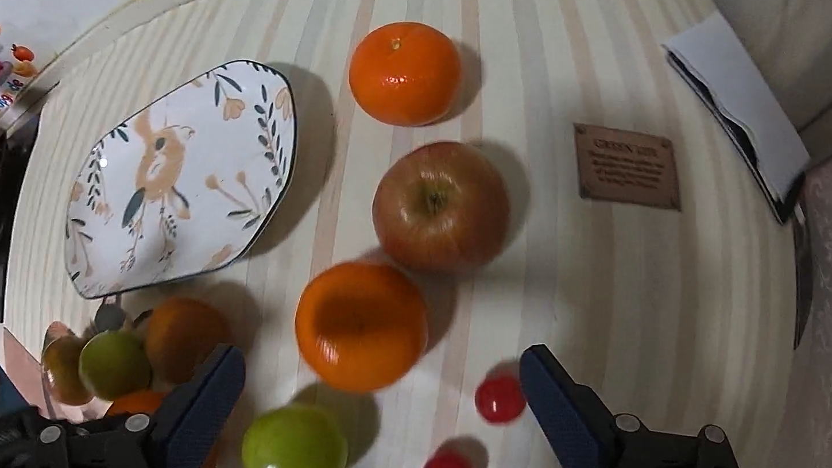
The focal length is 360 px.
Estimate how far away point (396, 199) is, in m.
0.141
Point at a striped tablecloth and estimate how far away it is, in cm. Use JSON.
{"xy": [613, 289], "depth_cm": 16.3}
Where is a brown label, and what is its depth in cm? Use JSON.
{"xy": [627, 165], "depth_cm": 17.0}
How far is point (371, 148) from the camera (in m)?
0.210
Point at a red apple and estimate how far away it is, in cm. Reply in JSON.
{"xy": [441, 207], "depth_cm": 13.4}
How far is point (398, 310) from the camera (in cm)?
15.0
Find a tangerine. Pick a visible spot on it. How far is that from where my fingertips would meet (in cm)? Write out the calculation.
Where the fingertips would meet: at (384, 347), depth ≈ 12.9 cm
Tangerine: at (360, 323), depth ≈ 14.7 cm
Forward = object depth − fingertip depth = 14.7 − 12.9 = 1.8 cm
Right of the fingertips ≈ -1.0 cm
Down from the fingertips ≈ -0.5 cm
Total distance = √(forward² + right² + down²) = √(1.8² + (-1.0)² + (-0.5)²) = 2.1 cm
